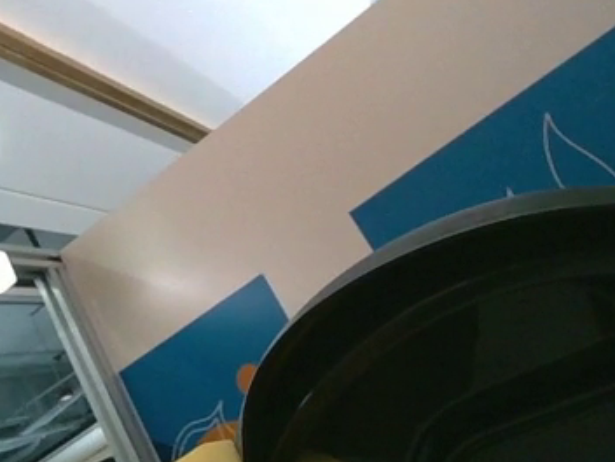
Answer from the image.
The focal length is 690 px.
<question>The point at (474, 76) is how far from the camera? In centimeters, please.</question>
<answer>73.5</answer>
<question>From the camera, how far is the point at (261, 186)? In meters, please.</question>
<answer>0.808</answer>
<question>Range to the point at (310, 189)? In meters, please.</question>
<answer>0.786</answer>
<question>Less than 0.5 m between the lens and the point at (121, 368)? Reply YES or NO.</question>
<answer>NO</answer>
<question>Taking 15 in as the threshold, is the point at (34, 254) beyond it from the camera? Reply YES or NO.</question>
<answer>YES</answer>
